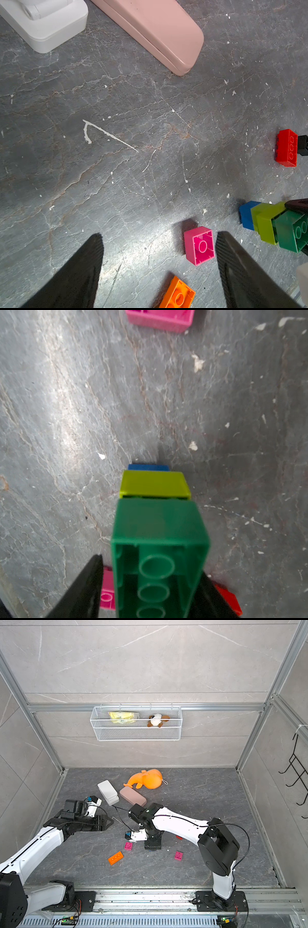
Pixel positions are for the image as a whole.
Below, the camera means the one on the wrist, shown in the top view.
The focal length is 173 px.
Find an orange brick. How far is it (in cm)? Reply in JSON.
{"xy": [176, 294], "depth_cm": 19.6}
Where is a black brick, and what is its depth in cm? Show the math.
Location: (306, 145)
Opposite edges: (305, 156), (305, 135)
Size in pixels = 156 - 135 = 21 px
Actual size ~ 4.3 cm
Distance = focal length * actual size / size in pixels = 173 * 4.3 / 21 = 35.4 cm
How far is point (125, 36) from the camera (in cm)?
21.7
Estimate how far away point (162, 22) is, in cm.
21.1
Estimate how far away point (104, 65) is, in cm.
20.0
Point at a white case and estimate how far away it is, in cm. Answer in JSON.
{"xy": [48, 23], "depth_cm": 15.5}
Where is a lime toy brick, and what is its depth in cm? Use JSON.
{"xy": [269, 222], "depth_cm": 22.2}
